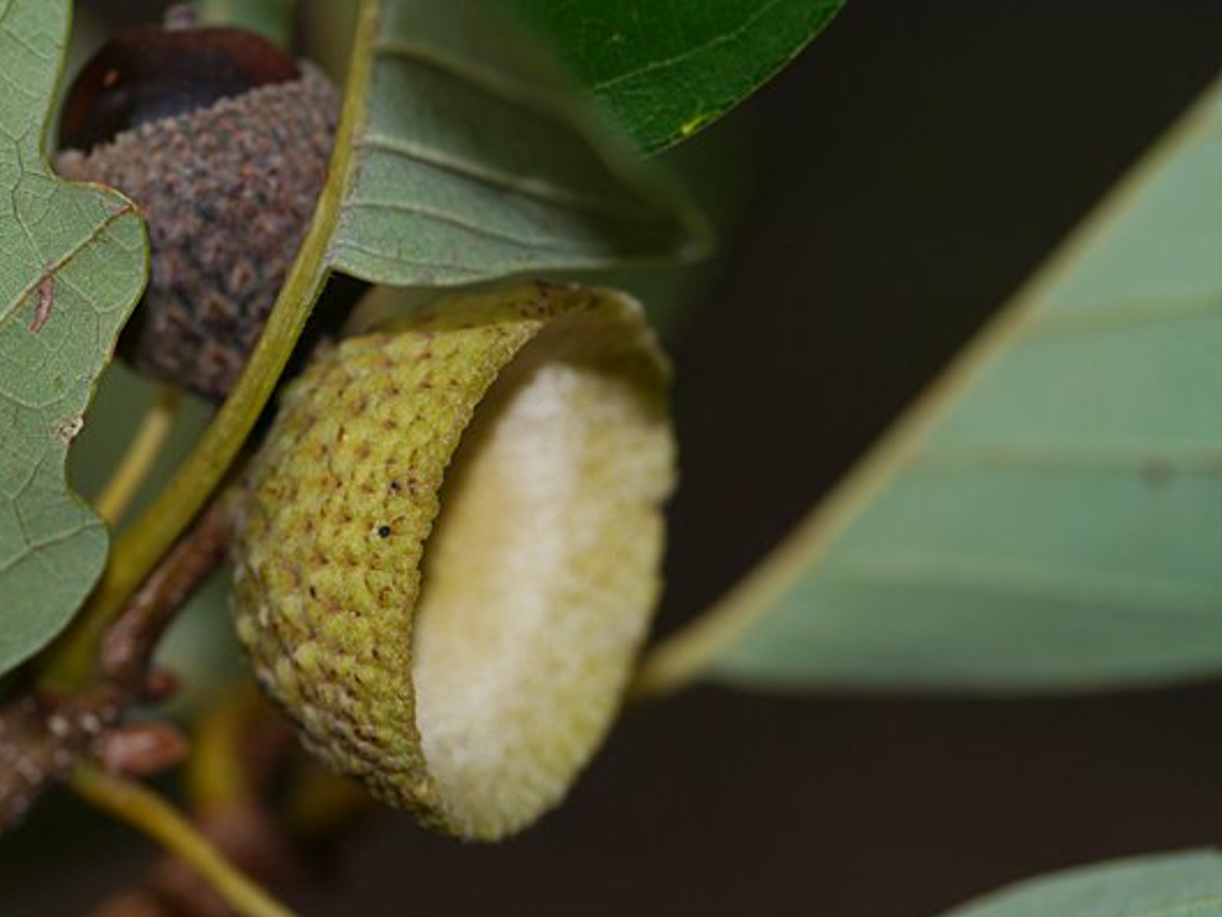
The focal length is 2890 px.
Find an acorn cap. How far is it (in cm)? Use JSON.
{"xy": [463, 546], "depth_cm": 11.0}
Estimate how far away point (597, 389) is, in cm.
10.5
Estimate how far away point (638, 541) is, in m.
0.108
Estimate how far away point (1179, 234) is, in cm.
12.5
